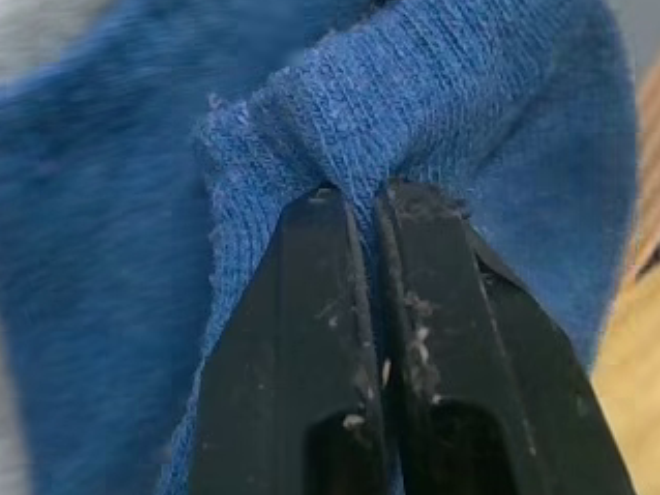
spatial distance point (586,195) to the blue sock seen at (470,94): 0.034 meters
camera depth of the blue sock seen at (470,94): 0.108 meters
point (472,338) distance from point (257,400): 0.019 meters
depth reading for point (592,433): 0.066 meters
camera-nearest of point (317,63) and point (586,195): Point (317,63)
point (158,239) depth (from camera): 0.114 meters
